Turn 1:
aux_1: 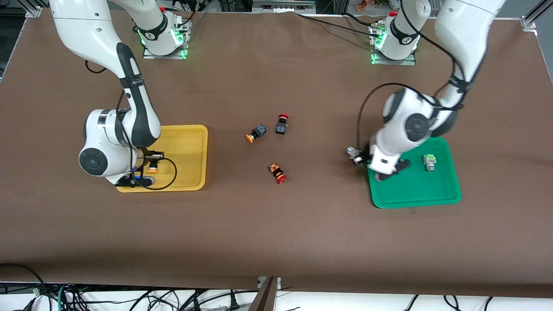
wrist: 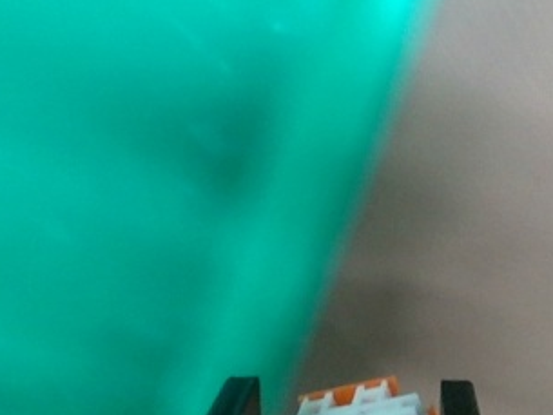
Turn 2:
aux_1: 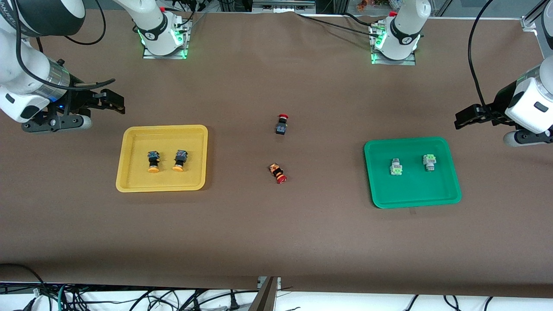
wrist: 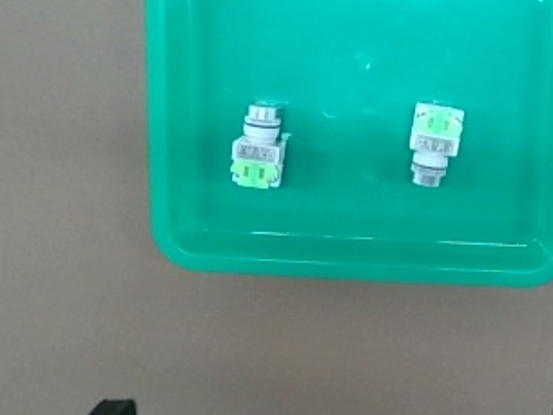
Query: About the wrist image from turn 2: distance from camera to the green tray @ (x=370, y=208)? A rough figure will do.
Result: The green tray @ (x=370, y=208) sits about 0.58 meters away.
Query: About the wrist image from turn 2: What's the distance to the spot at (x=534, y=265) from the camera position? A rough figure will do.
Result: 0.53 meters.
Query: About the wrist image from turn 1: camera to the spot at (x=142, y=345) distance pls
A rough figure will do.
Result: The depth is 0.23 meters.
